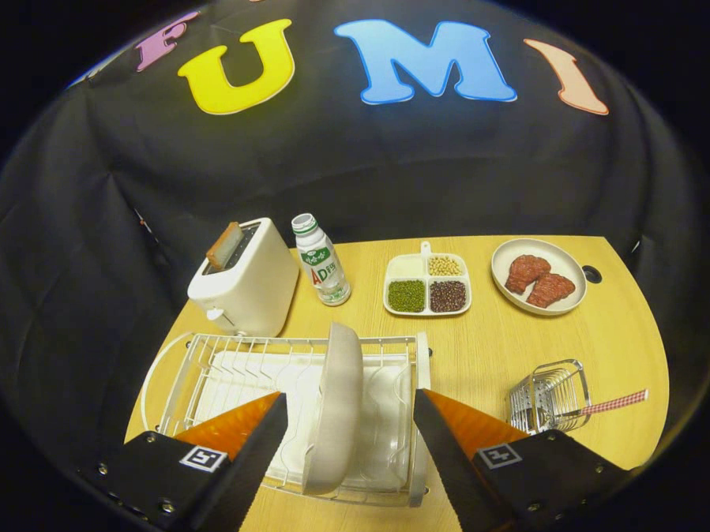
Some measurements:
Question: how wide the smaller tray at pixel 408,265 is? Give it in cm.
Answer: 16.3 cm

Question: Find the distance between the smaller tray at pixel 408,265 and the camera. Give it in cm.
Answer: 52.1 cm

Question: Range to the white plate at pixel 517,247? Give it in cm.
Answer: 47.7 cm

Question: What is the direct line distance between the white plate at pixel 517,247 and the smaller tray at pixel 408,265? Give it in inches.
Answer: 9.9 in

